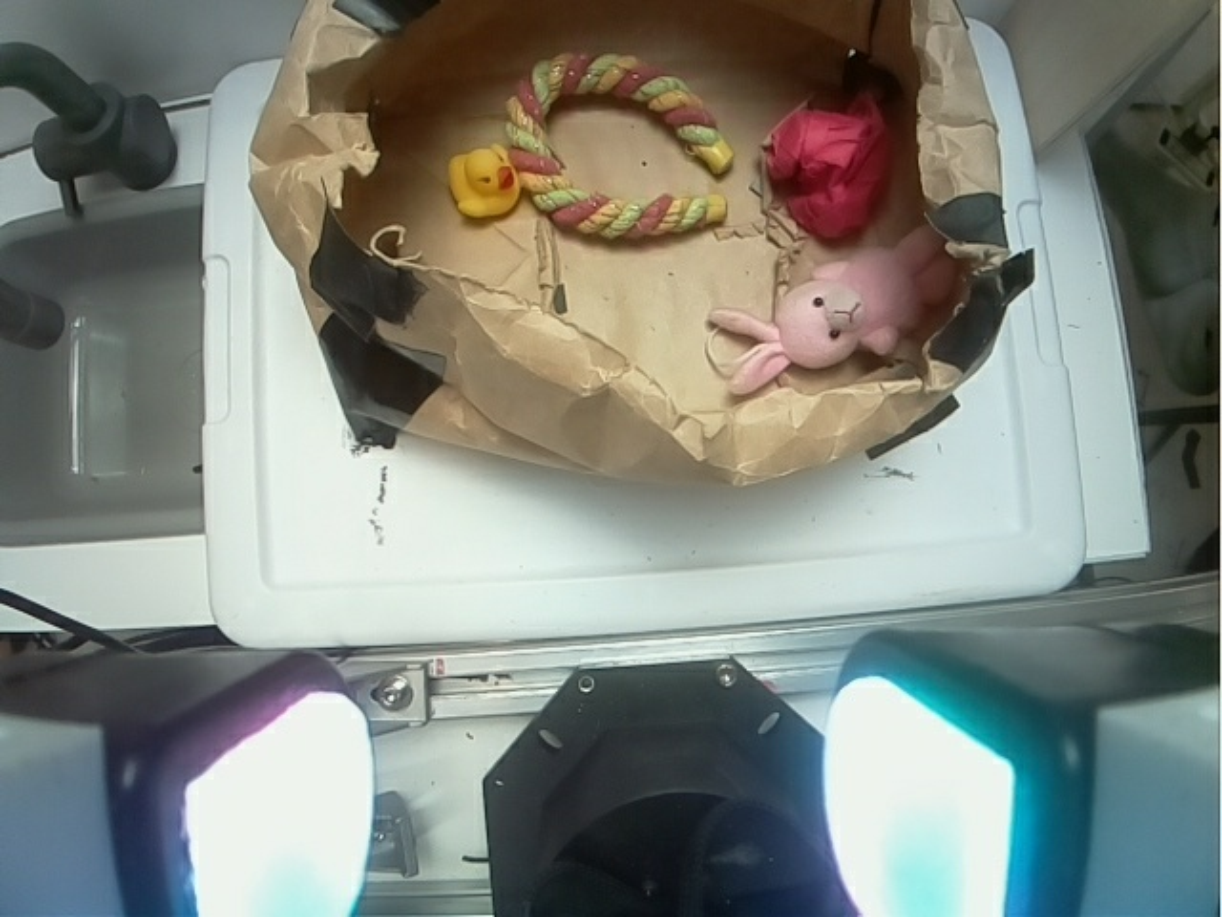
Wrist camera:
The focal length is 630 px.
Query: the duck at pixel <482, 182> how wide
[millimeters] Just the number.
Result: 32
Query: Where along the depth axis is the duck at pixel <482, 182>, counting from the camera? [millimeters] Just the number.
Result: 275
